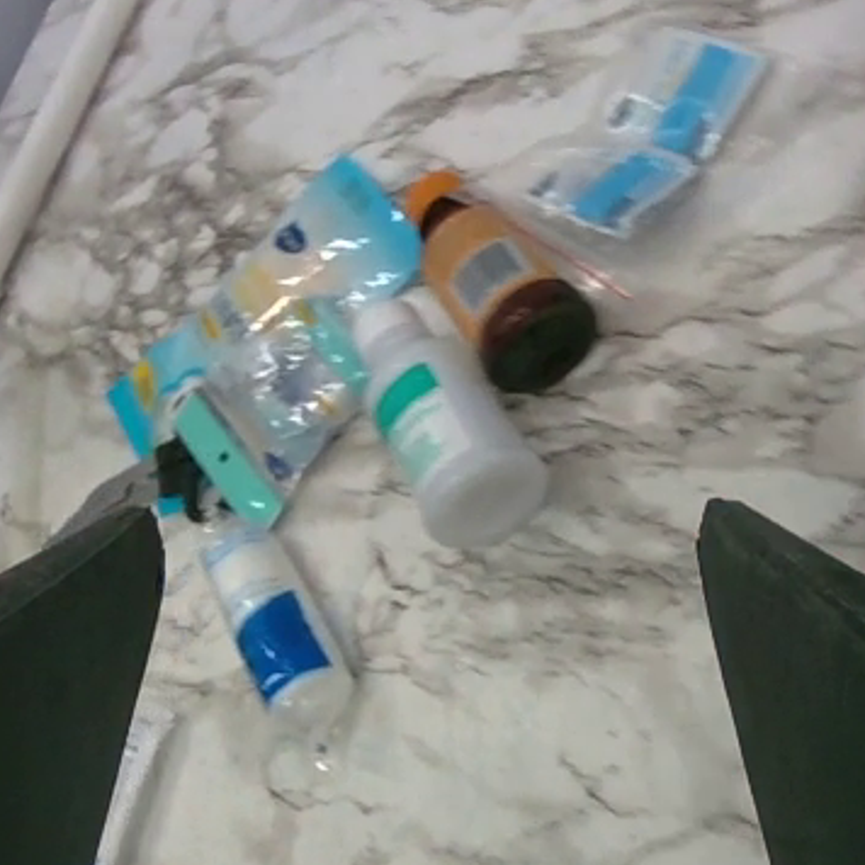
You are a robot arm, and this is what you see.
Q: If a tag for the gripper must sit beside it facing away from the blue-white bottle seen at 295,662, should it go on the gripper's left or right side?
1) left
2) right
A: 2
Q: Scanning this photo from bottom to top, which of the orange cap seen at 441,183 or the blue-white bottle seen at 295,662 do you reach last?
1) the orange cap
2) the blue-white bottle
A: 1
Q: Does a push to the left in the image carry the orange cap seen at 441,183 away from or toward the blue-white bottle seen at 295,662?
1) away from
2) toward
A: 2
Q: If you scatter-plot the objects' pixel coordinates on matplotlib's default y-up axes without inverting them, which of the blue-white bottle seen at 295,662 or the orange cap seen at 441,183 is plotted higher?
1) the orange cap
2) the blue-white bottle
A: 2
